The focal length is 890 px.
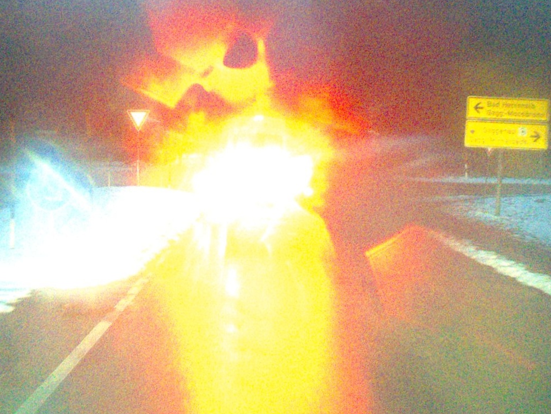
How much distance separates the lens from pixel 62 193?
1173 cm

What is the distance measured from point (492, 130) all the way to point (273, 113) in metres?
7.10

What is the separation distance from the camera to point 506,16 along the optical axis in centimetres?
2404

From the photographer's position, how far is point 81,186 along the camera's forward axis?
1180cm

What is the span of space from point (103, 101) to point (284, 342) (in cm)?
2598

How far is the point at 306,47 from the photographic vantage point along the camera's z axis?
71.4 metres

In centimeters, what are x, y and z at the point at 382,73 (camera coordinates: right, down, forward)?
(831, -983, 6834)

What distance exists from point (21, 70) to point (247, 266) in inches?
163

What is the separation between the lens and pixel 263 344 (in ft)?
24.9

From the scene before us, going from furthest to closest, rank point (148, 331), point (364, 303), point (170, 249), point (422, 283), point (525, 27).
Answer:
1. point (525, 27)
2. point (170, 249)
3. point (422, 283)
4. point (364, 303)
5. point (148, 331)

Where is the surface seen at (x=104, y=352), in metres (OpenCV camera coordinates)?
(-1.37, 1.11, 7.18)

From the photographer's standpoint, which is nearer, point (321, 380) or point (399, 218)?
point (321, 380)

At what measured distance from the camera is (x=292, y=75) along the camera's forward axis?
71453mm

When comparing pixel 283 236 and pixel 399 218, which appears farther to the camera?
pixel 399 218

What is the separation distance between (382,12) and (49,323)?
63.3 m

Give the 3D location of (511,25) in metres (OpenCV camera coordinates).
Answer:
(6.44, -4.72, 24.12)

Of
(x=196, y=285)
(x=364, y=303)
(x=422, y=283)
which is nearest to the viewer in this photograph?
(x=364, y=303)

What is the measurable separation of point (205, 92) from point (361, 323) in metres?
25.2

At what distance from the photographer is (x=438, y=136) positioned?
972 inches

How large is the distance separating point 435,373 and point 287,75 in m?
65.6

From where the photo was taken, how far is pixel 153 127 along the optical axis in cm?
3302

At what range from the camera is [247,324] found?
8.60 m

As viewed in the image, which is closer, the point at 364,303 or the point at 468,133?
the point at 364,303
